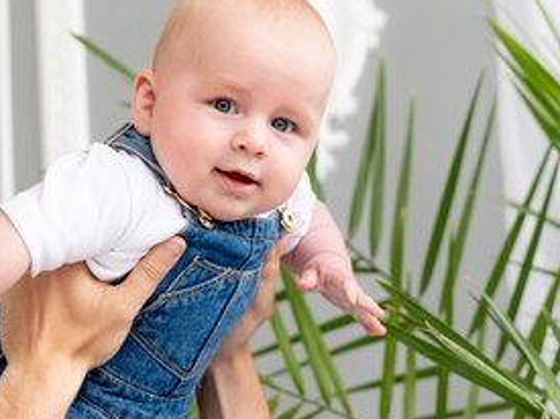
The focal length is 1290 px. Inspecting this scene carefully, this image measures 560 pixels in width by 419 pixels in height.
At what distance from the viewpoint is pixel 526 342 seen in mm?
1122

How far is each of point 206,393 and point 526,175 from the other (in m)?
1.30

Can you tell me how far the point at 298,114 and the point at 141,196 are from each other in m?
0.13

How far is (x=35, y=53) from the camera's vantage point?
8.00 feet

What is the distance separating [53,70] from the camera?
2.40 meters

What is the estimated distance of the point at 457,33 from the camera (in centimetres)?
252

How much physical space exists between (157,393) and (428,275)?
0.62 meters

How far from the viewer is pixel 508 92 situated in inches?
92.5

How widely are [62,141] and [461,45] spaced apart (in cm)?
79

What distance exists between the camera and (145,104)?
39.7 inches

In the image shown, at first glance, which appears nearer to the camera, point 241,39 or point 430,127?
point 241,39

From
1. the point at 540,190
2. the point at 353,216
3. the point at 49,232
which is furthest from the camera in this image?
the point at 540,190

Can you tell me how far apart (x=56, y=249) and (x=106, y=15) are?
1.62 m

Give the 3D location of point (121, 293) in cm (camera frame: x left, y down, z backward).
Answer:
(12, 6, -94)

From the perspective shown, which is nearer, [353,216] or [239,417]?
[239,417]

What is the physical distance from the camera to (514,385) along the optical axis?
1.06 metres

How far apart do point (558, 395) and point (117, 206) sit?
1.31ft

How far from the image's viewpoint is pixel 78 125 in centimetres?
237

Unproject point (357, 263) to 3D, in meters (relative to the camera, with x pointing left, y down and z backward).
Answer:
(-0.12, 0.08, -1.98)

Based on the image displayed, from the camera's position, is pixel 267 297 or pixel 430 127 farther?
pixel 430 127

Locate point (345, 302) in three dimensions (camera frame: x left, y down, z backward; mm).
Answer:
(-51, 73, -1022)

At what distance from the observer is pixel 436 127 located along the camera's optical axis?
2.46 meters

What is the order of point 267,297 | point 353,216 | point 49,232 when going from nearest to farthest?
point 49,232 → point 267,297 → point 353,216
